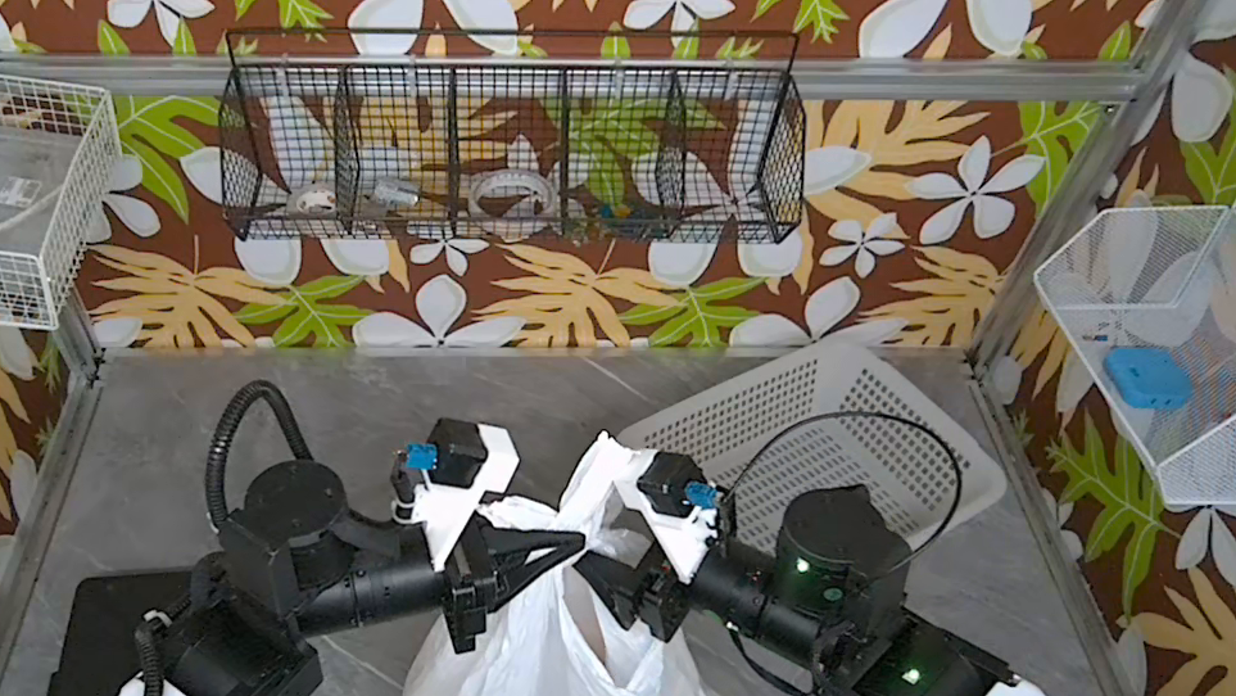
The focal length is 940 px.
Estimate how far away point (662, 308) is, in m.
1.22
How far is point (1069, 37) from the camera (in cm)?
93.5
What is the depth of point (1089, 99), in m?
0.98
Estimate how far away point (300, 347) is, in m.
1.27
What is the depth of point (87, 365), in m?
1.25
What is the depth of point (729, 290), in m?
1.21
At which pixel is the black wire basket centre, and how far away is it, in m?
(393, 132), 1.009 m
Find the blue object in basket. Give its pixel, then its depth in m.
(1148, 378), 0.841 m
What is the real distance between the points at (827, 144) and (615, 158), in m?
0.24
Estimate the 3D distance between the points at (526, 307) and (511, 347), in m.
0.07
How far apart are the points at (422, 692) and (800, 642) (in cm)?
31.0
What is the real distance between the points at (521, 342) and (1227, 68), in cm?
78.0
